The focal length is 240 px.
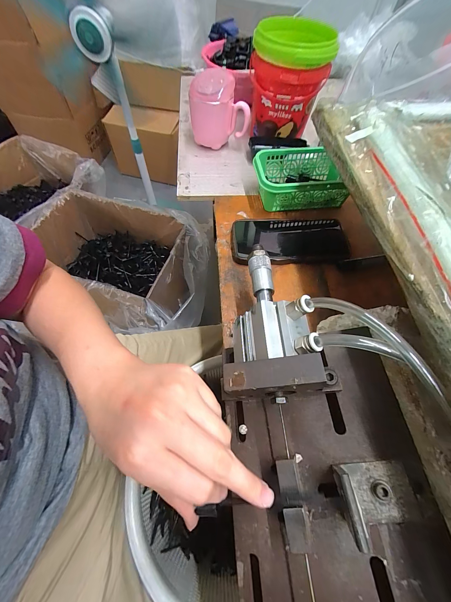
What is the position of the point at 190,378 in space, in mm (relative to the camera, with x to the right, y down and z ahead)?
(-24, 52, 162)

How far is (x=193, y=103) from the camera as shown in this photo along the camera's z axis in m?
0.407

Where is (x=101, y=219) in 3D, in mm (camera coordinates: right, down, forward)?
(-445, -292, 854)

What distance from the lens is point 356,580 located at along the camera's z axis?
159mm

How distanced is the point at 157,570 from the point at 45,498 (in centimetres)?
19.5

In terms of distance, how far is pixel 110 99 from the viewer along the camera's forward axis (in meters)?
1.626

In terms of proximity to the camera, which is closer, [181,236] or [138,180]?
[181,236]

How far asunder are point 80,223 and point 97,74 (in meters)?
1.356

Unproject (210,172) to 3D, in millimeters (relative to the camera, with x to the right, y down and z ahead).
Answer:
(-28, -236, 440)

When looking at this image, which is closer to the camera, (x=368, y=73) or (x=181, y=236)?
(x=368, y=73)

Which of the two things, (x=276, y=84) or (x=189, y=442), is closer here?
(x=189, y=442)

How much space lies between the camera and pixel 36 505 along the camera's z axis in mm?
233

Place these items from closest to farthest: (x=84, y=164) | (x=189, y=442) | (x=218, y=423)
1. (x=189, y=442)
2. (x=218, y=423)
3. (x=84, y=164)

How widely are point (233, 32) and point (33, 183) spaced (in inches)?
39.10

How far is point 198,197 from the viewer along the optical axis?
412mm

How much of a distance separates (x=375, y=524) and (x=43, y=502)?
0.306 metres

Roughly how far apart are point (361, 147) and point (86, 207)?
0.865 m

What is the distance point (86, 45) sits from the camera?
2.311 feet

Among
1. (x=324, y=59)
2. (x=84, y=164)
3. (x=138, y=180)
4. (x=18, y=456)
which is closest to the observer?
(x=18, y=456)

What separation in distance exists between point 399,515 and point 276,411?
0.102 metres

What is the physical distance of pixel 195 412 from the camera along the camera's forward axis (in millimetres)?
149

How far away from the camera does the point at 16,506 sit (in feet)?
0.701

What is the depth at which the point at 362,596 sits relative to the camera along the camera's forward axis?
15.6 centimetres
